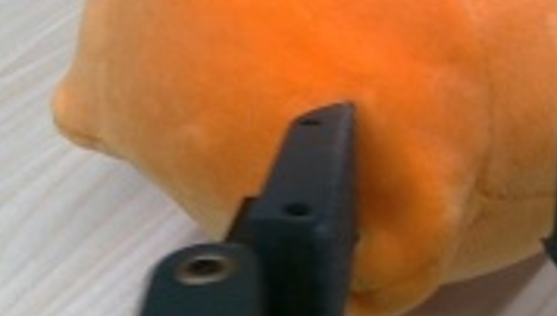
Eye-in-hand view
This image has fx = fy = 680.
I need to know if the round orange plush ball near (x=364, y=20) is closer than 5 centimetres to the camera. Answer yes or no.
Answer: No.
If I drew a straight line from the point at (x=4, y=26) to the round orange plush ball near (x=364, y=20), how long would it be? Give it in centimeters. No need to be exact. Don't use digits.
Answer: Twenty-three centimetres.
Camera-wise, the point at (x=489, y=67) or the point at (x=4, y=26), which is closer?
Answer: The point at (x=489, y=67).
Is the point at (x=251, y=289) set back farther from the camera than the point at (x=201, y=4)? Answer yes or no.
Answer: No.
What is the depth value of the point at (x=533, y=57)? Give it in centimeters. No need to be exact. Don't use digits.
Answer: Twelve centimetres.
Depth to the point at (x=492, y=308), please. Give it in centimeters. No need to be exact. Don't use digits.
Answer: Seventeen centimetres.
Checking: how far is the point at (x=145, y=64) from my camera right now? Give it in centimeters. No need to be exact. Don't use digits.
Answer: Thirteen centimetres.
Kindly provide the distance between the point at (x=145, y=64) and the point at (x=251, y=289). Give it in centimeters. No need to be exact. Don't use digits.
Answer: Seven centimetres.
